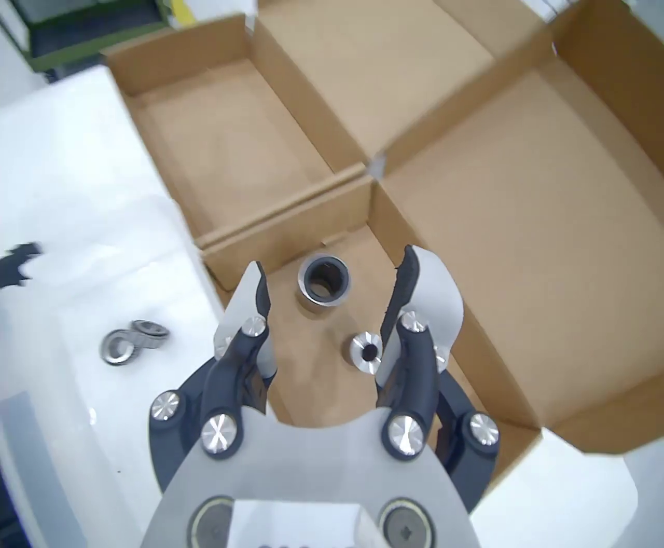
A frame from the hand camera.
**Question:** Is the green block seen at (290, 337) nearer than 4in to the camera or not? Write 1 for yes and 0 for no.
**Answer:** I can't see the green block here.

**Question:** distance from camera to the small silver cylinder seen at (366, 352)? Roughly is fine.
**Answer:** Roughly 9in.

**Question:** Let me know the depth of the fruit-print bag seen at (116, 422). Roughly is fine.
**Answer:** The camera can't see the fruit-print bag from here.

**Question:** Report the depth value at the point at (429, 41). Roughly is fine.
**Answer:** About 11in.

